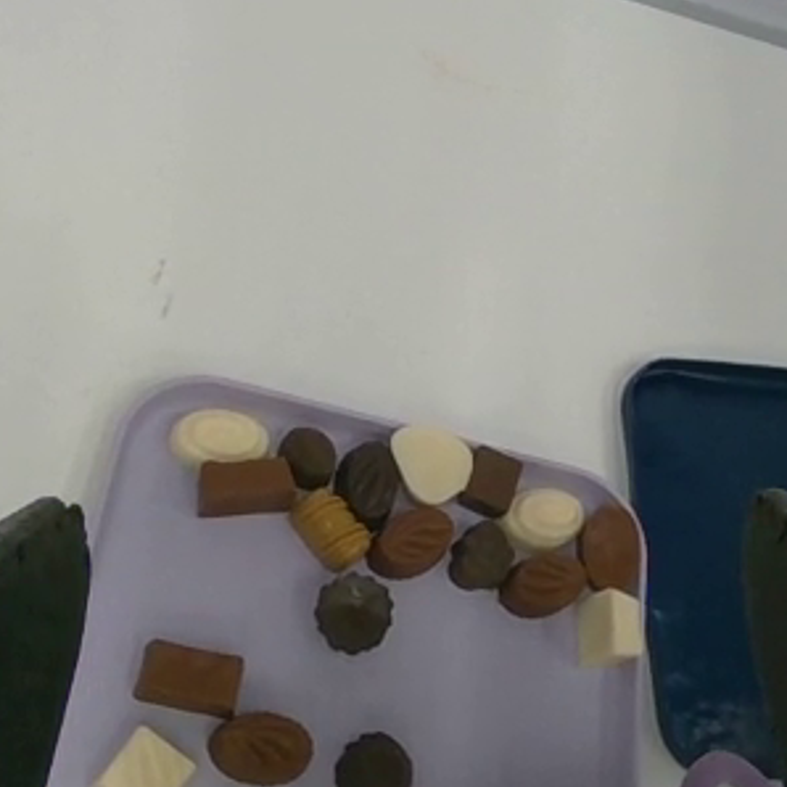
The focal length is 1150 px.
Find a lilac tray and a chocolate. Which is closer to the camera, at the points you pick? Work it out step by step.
Lilac tray: pixel (513, 722), depth ~ 43.9 cm
Chocolate: pixel (188, 677), depth ~ 39.8 cm
Comparison: 39.8 < 43.9
Answer: chocolate
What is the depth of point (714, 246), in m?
0.580
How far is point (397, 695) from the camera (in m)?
0.429
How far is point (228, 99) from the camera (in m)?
0.524
